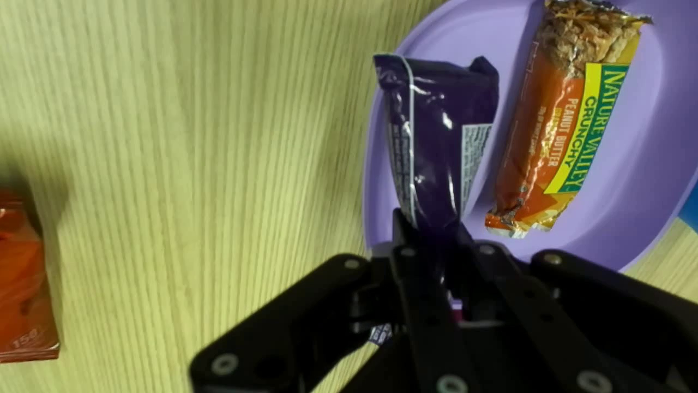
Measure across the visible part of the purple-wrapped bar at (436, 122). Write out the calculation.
True span ~ 5.4 cm
Edge pixels: (436, 61), (436, 230)
Apparent span = 230 - 61 = 169 px
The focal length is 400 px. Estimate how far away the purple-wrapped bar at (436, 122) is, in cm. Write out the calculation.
Depth = focal length * true span / apparent span = 400 * 5.4 / 169 = 12.8 cm
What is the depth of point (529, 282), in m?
0.105
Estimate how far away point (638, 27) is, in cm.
18.7
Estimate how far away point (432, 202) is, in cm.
12.9
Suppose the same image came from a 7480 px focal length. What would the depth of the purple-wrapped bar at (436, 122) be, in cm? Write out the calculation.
Depth = focal length * true span / apparent span = 7480 * 5.4 / 169 = 239.0 cm
